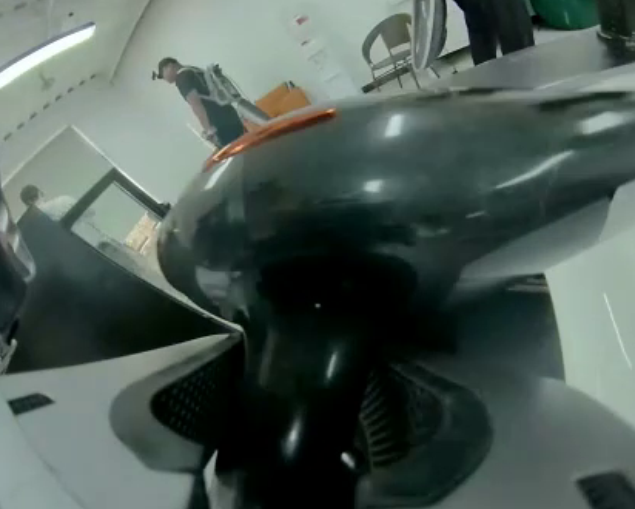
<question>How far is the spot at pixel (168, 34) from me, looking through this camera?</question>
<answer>Maybe 187.9 cm.</answer>
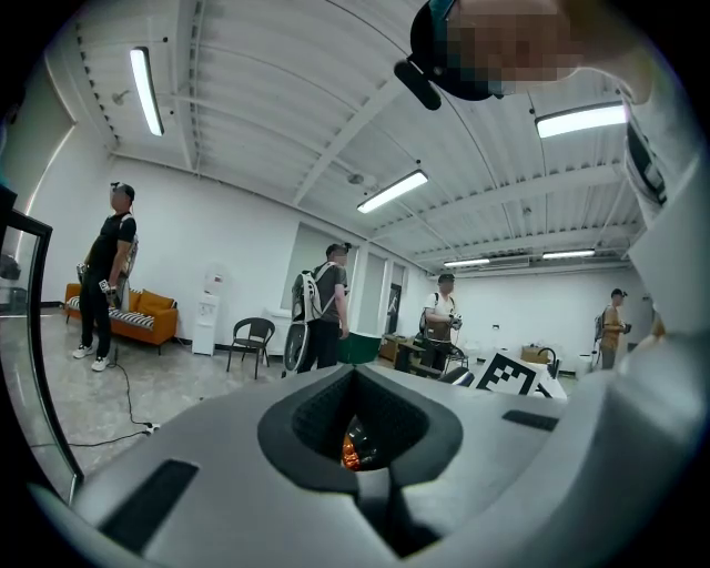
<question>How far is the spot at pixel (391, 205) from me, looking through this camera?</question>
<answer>Maybe 284.6 cm.</answer>
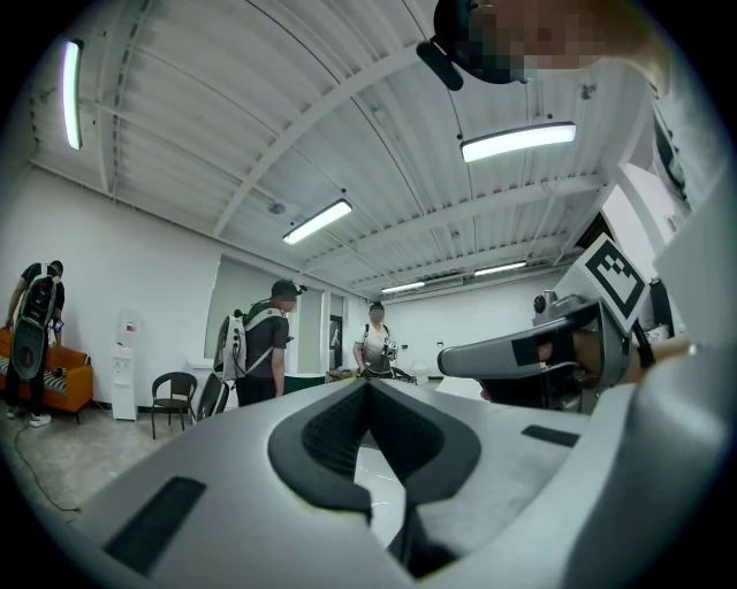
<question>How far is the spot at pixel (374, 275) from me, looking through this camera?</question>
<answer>Maybe 462.5 cm.</answer>
